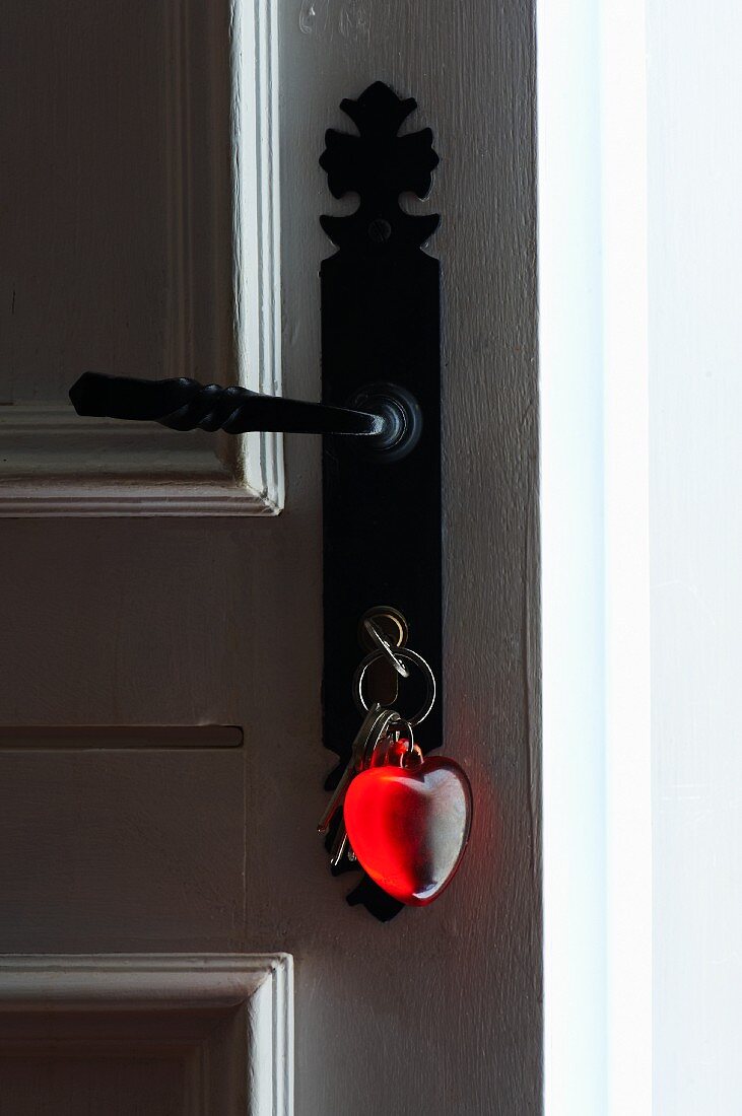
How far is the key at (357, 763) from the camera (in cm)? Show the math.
Endpoints: (388, 709), (331, 868)
True size ≈ 5.9 cm
Size in pixels = sqrt((388 - 331)^2 + (868 - 709)^2) = 169 px
Focal length ≈ 2840 px
Depth = focal length * true size / size in pixels = 2840 * 5.9 / 169 = 99.1 cm
